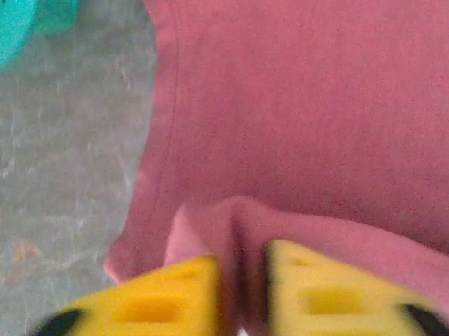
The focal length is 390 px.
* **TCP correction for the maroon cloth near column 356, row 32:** right by 72 millimeters / up by 15 millimeters
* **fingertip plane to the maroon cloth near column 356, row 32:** 175 millimeters
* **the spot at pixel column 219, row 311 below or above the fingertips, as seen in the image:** below
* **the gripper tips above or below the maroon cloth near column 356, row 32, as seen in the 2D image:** below
